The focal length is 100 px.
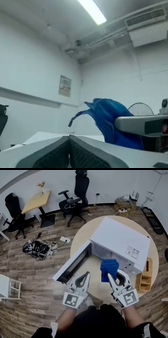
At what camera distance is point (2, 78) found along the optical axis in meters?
1.363

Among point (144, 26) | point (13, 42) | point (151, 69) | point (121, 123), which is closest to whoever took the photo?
point (121, 123)

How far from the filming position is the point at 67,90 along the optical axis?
9.002ft

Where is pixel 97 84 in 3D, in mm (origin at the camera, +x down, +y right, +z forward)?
(9, 411, 2918)

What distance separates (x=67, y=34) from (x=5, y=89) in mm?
2081

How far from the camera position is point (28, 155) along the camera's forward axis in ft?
0.175

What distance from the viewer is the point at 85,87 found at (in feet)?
10.265

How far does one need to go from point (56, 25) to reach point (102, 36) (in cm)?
125.3

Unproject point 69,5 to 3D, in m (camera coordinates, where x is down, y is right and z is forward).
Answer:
(-1.695, -0.238, 1.752)

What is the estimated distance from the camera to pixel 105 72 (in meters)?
2.892

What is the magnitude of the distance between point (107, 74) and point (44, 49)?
1.874 metres

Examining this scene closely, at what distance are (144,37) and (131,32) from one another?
1.193ft

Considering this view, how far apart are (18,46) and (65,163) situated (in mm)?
2269

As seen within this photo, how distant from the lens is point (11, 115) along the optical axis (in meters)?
1.439

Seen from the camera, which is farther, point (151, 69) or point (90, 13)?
point (151, 69)

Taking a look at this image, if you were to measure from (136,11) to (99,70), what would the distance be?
1.856m

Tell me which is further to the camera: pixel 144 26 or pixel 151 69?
pixel 151 69

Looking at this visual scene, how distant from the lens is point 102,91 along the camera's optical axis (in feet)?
9.052

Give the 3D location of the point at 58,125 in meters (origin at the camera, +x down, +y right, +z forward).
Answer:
(1.112, -0.641, 2.347)

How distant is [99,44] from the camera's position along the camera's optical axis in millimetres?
2856

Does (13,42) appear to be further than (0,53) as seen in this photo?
Yes

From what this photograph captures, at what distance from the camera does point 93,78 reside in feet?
10.101

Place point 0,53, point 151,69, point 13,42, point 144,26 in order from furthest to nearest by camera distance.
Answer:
point 151,69 → point 144,26 → point 13,42 → point 0,53
